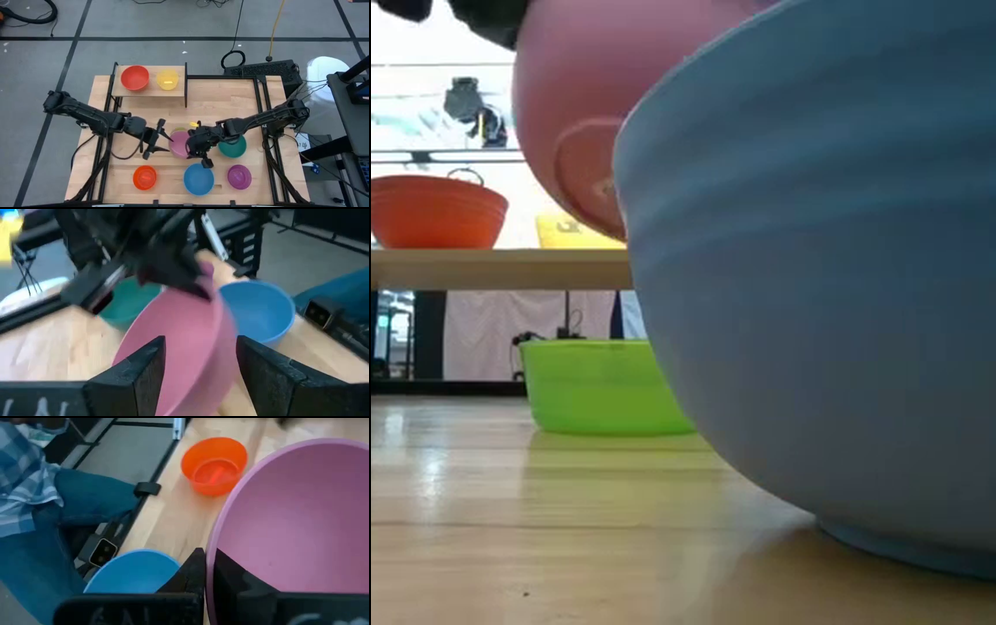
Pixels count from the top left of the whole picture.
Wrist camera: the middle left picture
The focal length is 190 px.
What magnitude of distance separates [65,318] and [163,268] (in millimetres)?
470

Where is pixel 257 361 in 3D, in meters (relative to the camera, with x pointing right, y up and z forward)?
(0.031, -0.021, 0.083)

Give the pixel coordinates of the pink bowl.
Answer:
(179, 341)

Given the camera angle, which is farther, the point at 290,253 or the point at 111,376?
the point at 290,253

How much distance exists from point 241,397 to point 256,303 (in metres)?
0.17

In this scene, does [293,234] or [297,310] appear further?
[293,234]

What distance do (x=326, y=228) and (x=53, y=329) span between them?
2.42 meters

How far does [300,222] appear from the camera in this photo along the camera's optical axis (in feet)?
7.29

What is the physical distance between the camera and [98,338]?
0.43 m

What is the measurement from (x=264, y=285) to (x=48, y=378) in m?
0.47

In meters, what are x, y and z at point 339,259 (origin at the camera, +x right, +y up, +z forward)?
(1.398, 0.506, 1.685)

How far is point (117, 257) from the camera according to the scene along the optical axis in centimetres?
15.9

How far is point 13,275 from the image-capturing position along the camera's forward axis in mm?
2956

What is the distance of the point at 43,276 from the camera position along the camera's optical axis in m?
2.22

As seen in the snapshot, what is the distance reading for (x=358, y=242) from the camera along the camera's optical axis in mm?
1737

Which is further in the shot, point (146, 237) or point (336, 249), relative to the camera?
point (336, 249)

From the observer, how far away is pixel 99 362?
15.10 inches

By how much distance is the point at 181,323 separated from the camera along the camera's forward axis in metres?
0.23
